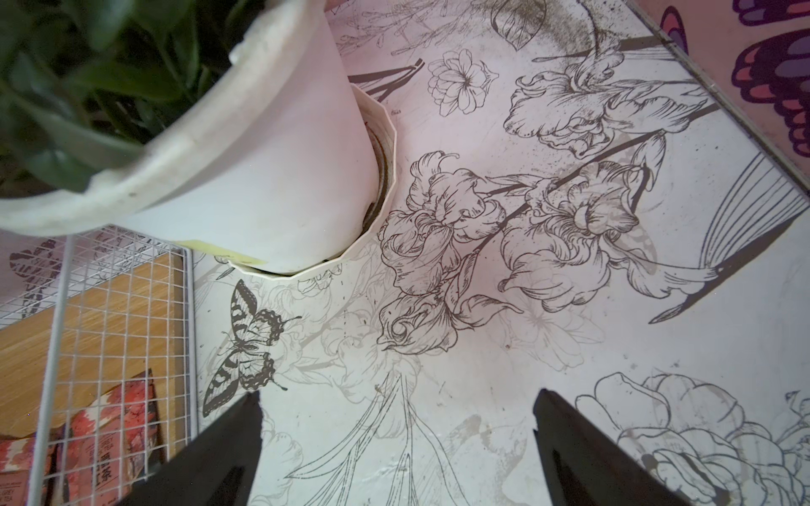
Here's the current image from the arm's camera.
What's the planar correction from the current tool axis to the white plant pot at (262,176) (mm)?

55 mm to the left and 61 mm up.

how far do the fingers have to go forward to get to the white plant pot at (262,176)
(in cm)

5.2 cm.

